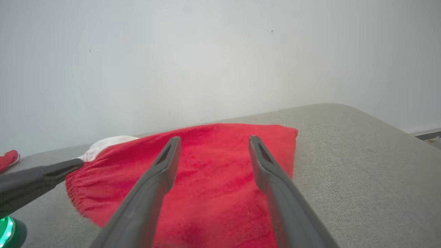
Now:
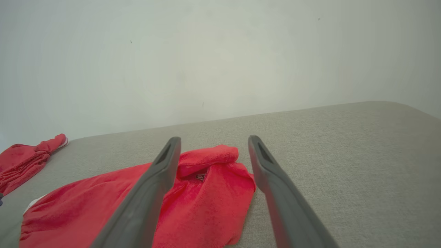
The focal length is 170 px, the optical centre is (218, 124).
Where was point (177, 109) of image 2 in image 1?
[143, 118]
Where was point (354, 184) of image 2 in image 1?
[297, 178]
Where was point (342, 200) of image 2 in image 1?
hidden
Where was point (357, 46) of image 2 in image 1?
[307, 55]
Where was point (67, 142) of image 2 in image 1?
[19, 159]
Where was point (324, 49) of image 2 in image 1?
[278, 58]
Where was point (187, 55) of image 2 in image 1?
[150, 64]
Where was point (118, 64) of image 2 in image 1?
[75, 73]
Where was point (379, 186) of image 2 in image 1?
[317, 178]
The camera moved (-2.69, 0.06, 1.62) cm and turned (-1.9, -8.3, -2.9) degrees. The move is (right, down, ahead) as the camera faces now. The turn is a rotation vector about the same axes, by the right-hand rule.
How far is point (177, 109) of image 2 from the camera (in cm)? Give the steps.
Match in image 1: (143, 118)
Lens distortion: small
Corrected for the turn = (143, 118) rotated by (1.9, 8.3, 2.9) degrees = (171, 110)
Shift in x = 171 − 177 = -6 px, too small to triangulate
Depth ≈ 61.3 cm
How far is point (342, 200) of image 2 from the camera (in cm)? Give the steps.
Match in image 1: hidden, so can't triangulate
Depth ≈ 18.0 cm
